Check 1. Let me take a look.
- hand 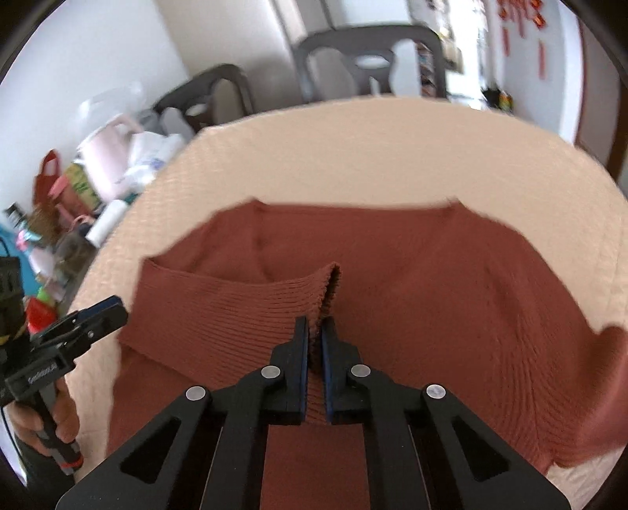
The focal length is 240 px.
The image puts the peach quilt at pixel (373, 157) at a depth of 0.250m.
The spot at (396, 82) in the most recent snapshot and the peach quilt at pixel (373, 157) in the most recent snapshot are 0.457m apart.
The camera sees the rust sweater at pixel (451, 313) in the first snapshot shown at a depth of 0.124m.
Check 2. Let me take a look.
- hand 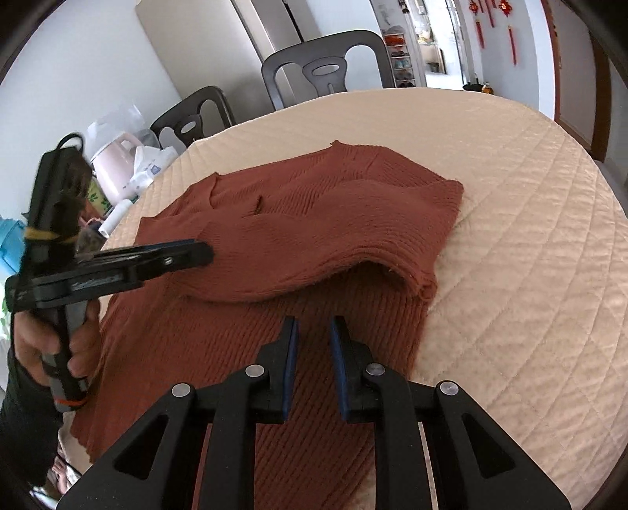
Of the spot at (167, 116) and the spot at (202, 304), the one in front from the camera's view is the spot at (202, 304).
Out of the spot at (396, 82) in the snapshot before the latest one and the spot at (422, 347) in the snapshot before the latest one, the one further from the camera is the spot at (396, 82) in the snapshot before the latest one.
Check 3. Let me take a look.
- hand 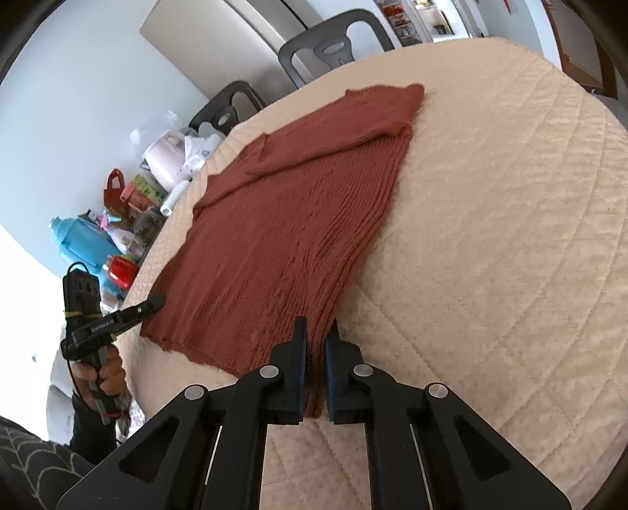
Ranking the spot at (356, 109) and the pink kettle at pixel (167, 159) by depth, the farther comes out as the pink kettle at pixel (167, 159).
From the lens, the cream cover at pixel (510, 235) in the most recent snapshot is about 0.093m away.
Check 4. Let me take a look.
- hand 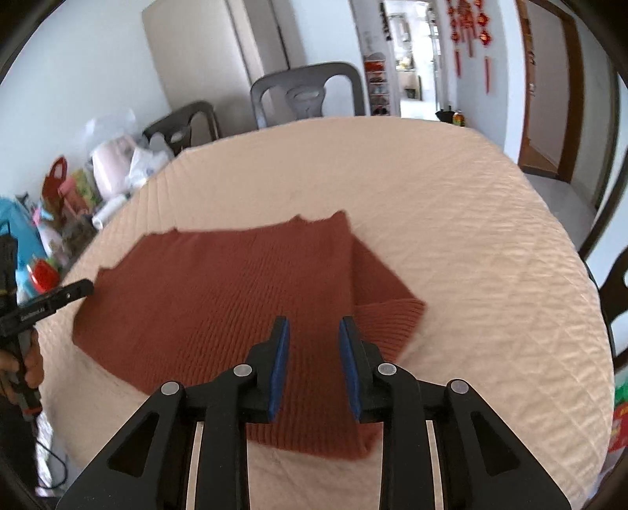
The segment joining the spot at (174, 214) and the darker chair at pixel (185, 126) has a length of 0.685m.
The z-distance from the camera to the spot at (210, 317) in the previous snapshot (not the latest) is 0.193m.
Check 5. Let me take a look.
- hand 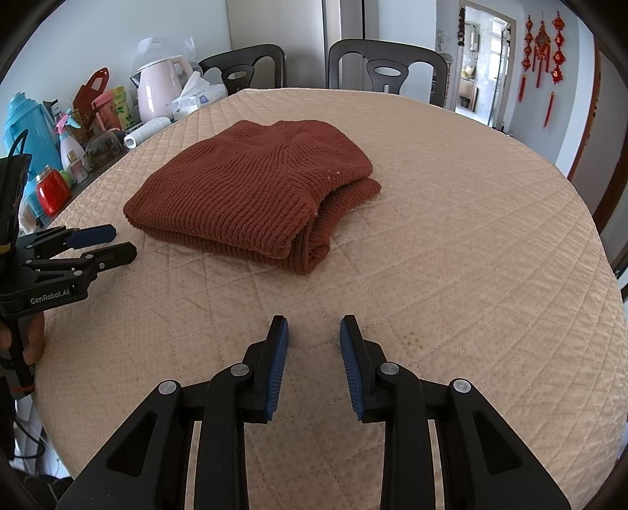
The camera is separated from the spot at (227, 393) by 0.065m.
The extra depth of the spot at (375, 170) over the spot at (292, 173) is 0.080m.
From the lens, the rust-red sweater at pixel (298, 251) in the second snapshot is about 0.148m away.
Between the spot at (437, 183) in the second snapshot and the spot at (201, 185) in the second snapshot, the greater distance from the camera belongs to the spot at (201, 185) in the second snapshot.
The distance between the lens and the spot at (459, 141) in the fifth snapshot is 0.298m.
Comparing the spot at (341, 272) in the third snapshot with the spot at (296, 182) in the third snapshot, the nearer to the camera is the spot at (341, 272) in the third snapshot.
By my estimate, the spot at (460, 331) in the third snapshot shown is 0.089m from the camera.
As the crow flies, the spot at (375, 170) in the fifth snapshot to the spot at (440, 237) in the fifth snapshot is 0.103m.
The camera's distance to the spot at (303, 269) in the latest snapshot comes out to 0.144m.
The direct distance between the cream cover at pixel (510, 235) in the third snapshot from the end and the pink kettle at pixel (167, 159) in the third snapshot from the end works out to 0.901m.
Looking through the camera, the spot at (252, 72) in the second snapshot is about 0.806m away.
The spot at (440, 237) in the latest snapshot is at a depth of 0.166m.
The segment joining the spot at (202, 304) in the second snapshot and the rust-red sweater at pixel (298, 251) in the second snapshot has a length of 0.083m.
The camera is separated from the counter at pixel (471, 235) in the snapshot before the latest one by 0.193m.
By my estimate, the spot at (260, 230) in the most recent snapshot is 0.127m from the camera.
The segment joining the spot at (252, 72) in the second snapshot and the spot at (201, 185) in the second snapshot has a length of 0.892m.
